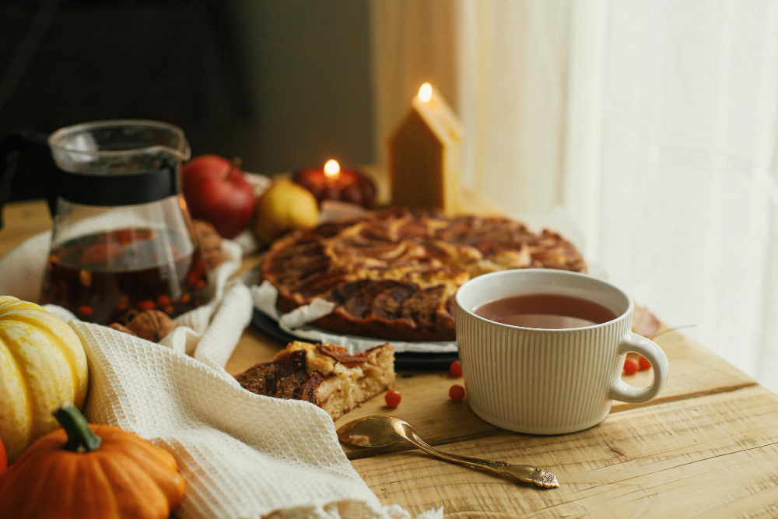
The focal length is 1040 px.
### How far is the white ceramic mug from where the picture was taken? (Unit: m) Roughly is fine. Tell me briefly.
Roughly 0.58m.

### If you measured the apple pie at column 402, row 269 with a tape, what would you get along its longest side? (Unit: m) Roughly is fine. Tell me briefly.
Around 0.24m, longest side.

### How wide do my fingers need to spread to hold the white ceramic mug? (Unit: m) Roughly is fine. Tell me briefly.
The white ceramic mug: about 0.12m.

